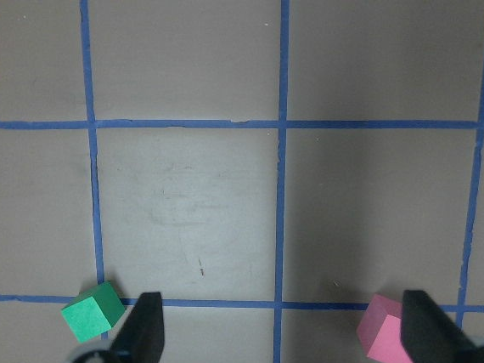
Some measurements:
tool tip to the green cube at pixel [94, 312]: 41 centimetres
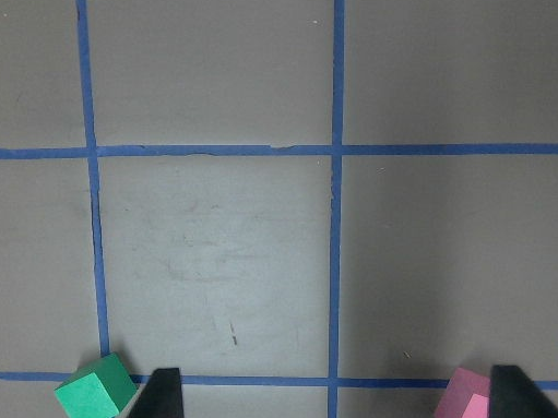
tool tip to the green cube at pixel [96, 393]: 41 centimetres
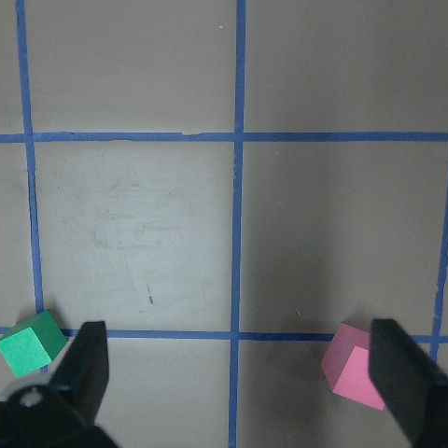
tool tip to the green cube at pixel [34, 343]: 41 centimetres
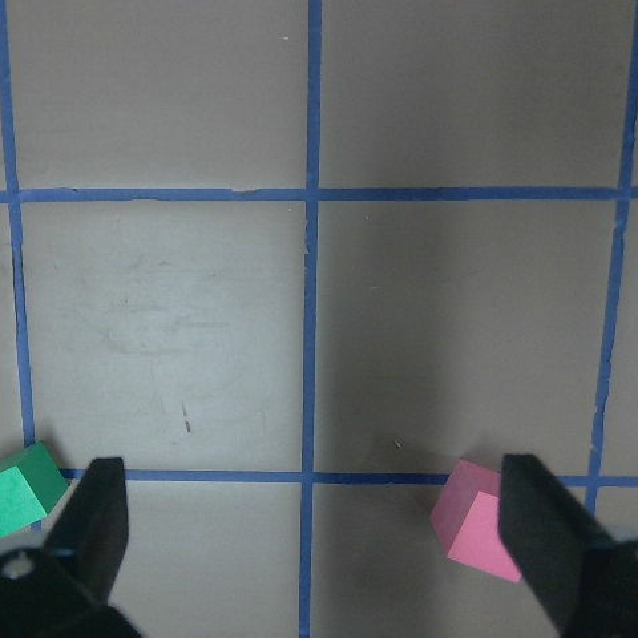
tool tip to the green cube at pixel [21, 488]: 41 centimetres
